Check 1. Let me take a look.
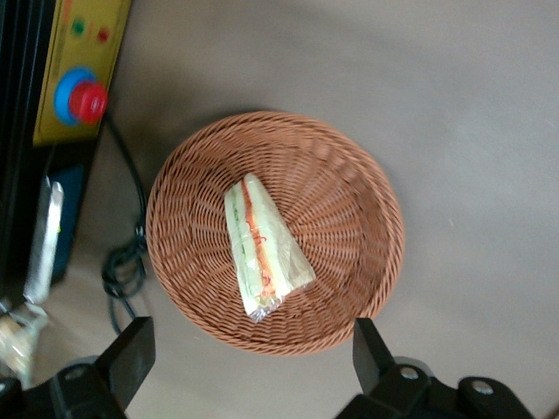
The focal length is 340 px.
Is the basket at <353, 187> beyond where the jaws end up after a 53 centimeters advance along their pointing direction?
No
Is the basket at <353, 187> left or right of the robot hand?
It's right for the basket at <353, 187>.
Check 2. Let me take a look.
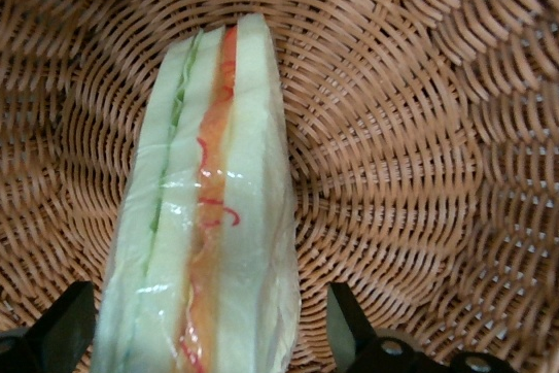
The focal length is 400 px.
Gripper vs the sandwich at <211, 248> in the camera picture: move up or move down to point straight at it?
Up, toward the sandwich at <211, 248>.
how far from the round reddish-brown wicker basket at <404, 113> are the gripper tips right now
I'd put it at 11.2 centimeters.
